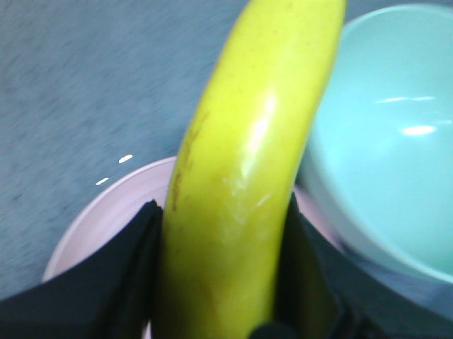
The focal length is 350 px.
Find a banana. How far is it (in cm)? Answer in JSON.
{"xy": [243, 146], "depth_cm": 9.4}
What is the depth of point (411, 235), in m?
0.268
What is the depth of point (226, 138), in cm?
9.5
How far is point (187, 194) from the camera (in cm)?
9.6
